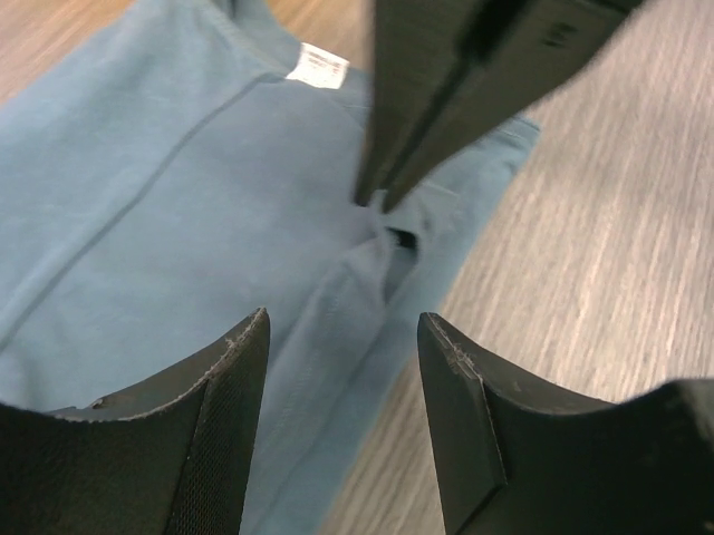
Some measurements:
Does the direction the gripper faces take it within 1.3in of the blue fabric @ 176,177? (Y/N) N.
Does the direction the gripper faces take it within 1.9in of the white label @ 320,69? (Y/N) Y.
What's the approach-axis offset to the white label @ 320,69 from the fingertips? Around 158mm forward.
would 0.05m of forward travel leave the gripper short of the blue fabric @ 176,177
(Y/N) Y.
